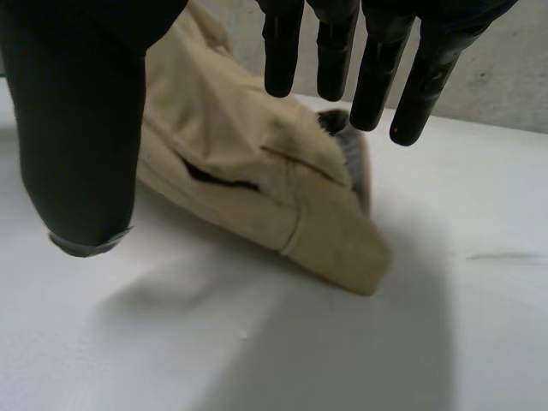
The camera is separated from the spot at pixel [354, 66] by 654 mm.
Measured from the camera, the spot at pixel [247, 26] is 730 mm away.
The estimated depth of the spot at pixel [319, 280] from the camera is 295 mm.
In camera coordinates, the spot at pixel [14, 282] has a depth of 286 mm.
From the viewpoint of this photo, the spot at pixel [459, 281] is 291 mm away.
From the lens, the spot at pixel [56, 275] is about 293 mm away.
